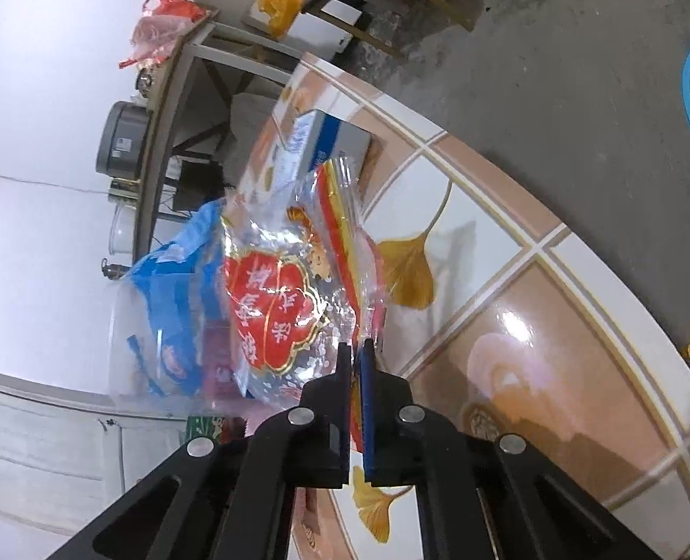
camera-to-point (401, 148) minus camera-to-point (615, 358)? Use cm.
10.9 cm
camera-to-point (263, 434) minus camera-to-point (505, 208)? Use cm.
-5.2 cm
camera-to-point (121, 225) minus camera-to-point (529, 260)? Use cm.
106.8 cm
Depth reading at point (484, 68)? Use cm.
67.5 cm
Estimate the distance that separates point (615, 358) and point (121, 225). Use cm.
156.2 cm
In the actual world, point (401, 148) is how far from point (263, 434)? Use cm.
17.2 cm
